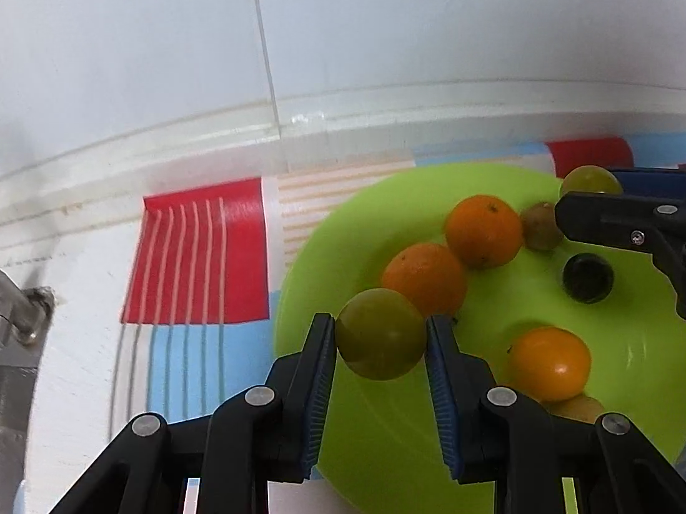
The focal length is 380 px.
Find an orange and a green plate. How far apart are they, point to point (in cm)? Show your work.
Orange: at (483, 230), depth ~ 18.3 cm
Green plate: at (382, 458), depth ~ 12.7 cm
Gap across the image ~ 10.0 cm
Depth gap = 18.3 - 12.7 = 5.6 cm
Straight-line distance = sqrt(gap across the image**2 + depth gap**2) = sqrt(10.0**2 + 5.6**2) = 11.5 cm
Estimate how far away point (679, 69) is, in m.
0.251
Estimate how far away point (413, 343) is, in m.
0.106
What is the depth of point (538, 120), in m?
0.253
